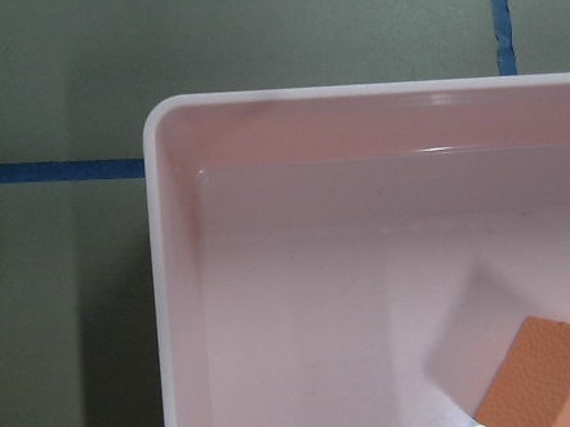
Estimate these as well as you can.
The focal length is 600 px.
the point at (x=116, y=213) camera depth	31 cm
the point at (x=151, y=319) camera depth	30 cm
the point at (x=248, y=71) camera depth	32 cm
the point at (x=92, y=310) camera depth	30 cm
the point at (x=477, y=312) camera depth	32 cm
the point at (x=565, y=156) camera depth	33 cm
